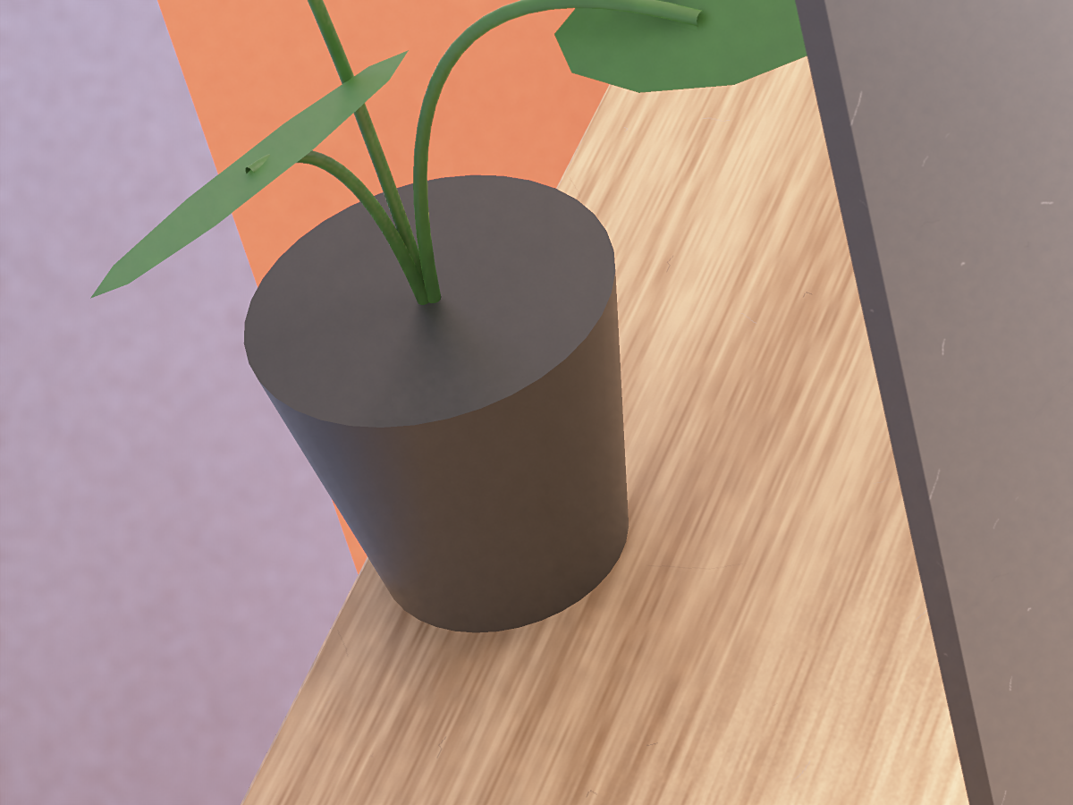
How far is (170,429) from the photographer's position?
156.0 cm

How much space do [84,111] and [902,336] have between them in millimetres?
814

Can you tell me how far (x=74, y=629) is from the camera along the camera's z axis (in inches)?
59.03

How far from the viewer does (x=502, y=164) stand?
2.553 meters

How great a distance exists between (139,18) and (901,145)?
0.862 metres

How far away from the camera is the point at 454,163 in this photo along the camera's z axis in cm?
256.6

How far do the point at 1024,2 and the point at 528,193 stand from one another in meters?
0.435

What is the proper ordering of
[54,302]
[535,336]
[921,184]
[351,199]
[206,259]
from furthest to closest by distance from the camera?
[351,199] → [206,259] → [54,302] → [535,336] → [921,184]

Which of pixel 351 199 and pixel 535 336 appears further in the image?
pixel 351 199

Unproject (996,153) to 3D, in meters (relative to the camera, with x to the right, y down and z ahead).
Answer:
(0.084, -0.046, 0.705)

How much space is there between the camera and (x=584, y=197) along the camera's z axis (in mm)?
1272

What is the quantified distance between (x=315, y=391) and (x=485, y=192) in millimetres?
90

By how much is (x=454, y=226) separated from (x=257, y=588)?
551 millimetres

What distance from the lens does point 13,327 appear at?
4.728 ft

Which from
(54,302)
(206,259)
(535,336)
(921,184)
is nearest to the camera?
(921,184)

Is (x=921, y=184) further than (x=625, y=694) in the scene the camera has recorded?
No

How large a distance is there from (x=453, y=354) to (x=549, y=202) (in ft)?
0.218

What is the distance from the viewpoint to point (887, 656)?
108.5 centimetres

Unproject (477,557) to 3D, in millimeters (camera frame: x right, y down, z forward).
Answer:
(-17, 44, 1100)

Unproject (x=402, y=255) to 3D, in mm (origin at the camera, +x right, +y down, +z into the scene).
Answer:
(-37, -41, 1076)

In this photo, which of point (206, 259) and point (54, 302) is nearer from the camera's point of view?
point (54, 302)

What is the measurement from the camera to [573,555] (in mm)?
1114

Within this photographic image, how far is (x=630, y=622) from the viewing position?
1.118 m
